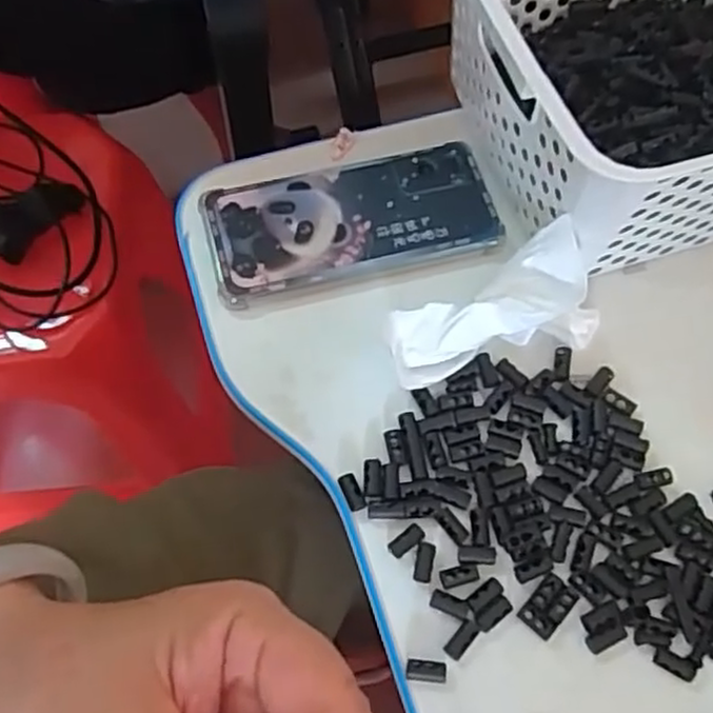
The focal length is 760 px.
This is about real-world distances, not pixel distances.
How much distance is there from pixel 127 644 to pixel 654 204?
1.006ft

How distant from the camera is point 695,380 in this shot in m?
0.41

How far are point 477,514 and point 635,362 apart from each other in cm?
12.7

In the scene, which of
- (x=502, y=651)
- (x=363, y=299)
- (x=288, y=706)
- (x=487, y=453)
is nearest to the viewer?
(x=288, y=706)

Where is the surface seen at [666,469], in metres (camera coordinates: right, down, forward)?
(0.160, 0.059, 0.384)

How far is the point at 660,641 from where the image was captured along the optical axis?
347 millimetres

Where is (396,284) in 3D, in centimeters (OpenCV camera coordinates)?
(2.4, -3.9, 43.8)

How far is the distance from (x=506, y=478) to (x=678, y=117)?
0.759 ft

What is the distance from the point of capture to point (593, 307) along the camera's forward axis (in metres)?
0.42

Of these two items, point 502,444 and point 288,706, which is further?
point 502,444

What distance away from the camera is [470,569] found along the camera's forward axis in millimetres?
359

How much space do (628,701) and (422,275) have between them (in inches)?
9.61

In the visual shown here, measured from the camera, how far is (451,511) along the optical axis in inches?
14.59

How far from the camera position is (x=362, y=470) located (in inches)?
15.03

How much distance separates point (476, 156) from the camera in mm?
464

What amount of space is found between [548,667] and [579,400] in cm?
13.6

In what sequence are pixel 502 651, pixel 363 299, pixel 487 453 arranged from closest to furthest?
1. pixel 502 651
2. pixel 487 453
3. pixel 363 299

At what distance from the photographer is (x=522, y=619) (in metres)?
0.35

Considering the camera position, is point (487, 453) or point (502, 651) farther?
point (487, 453)

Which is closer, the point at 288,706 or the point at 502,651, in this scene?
the point at 288,706

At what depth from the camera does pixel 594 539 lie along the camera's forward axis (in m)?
0.37

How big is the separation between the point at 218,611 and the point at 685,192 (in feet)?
0.97

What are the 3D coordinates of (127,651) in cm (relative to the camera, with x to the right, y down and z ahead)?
(-5.7, 7.5, 18.9)
